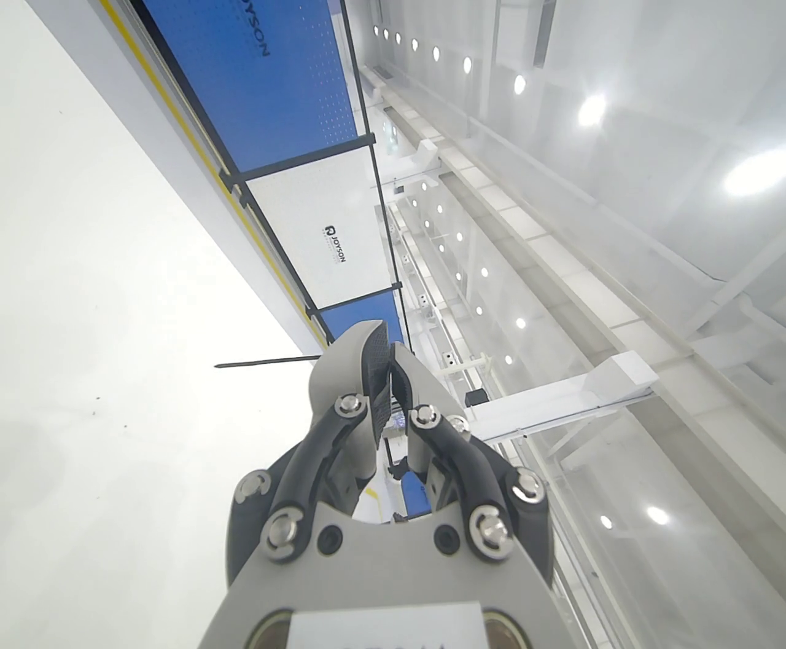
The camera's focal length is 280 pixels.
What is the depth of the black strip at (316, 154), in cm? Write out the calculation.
True size ~ 101.9 cm
Edges: (234, 179), (374, 137)
Size in the image = sqrt((374 - 234)**2 + (179 - 137)**2) = 146 px
Depth = focal length * true size / size in the image = 280 * 101.9 / 146 = 195.4 cm
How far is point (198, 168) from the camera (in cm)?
159.9
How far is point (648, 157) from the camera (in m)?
2.351
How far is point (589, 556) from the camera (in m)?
3.572
